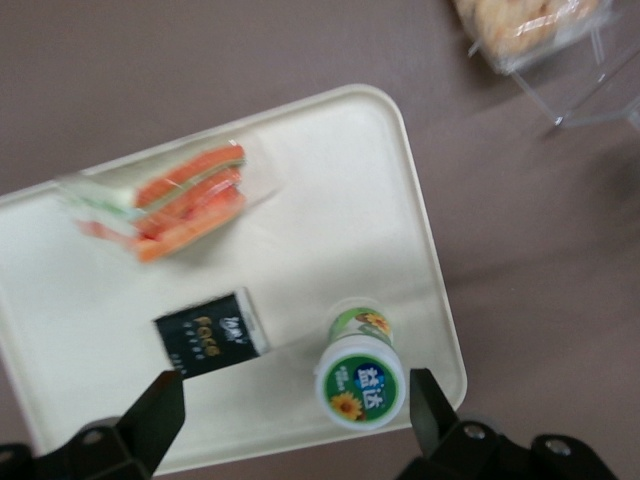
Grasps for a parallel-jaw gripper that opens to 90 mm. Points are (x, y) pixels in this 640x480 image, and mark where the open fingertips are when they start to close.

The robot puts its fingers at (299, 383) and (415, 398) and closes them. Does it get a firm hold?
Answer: Yes

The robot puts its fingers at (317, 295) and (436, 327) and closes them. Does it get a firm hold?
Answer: No

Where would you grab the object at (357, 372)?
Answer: [[305, 363], [415, 368]]

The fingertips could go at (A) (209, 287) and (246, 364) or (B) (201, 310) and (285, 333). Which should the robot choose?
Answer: A

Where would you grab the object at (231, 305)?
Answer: [[198, 287], [231, 371]]

